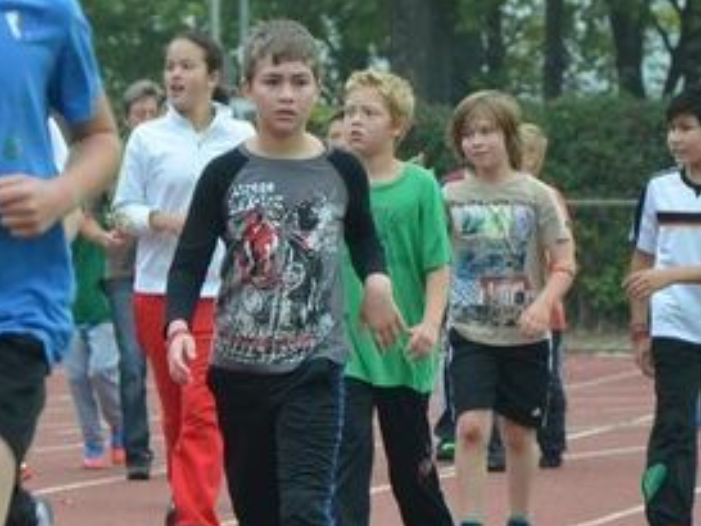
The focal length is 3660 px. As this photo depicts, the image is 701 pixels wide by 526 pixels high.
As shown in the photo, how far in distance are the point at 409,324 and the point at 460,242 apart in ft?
4.05

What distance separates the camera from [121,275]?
20.9 metres

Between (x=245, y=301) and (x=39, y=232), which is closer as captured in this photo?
(x=39, y=232)

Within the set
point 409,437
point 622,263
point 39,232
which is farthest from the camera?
point 622,263

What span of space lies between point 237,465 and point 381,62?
2364 inches

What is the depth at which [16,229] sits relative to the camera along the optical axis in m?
7.44

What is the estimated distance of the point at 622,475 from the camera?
20328mm

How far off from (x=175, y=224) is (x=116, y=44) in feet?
180

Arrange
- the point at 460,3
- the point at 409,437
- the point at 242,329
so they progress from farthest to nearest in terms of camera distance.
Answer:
the point at 460,3 > the point at 409,437 > the point at 242,329

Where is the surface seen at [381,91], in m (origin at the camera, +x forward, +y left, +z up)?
(12.99, -0.11, 0.61)

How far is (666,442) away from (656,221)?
2.92ft

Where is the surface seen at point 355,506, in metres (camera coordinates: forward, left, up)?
(12.95, -0.02, -0.86)

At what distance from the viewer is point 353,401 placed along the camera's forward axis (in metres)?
13.0

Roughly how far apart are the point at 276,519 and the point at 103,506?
7.87 metres

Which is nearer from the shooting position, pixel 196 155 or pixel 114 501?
pixel 196 155

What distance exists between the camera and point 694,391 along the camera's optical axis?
46.5 feet

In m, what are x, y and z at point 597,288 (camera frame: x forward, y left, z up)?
(38.22, -2.56, -0.27)

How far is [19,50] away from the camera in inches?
300

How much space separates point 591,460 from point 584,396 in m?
7.51

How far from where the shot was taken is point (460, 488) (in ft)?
47.4

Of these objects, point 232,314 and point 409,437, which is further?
point 409,437

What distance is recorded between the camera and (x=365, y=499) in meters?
13.0

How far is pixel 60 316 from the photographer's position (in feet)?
25.1
